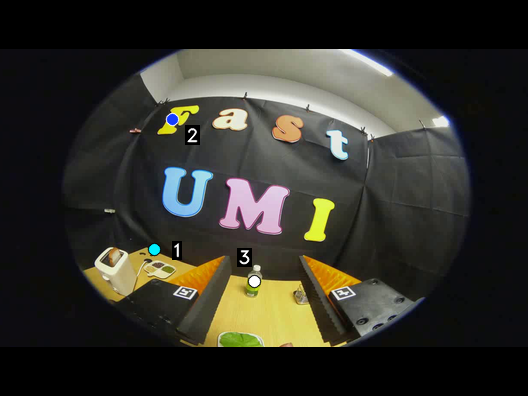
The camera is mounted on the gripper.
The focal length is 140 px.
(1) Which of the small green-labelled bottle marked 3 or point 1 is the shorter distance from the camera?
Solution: the small green-labelled bottle marked 3
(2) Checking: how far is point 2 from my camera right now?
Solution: 0.734 metres
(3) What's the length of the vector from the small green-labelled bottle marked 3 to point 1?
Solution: 0.793 metres
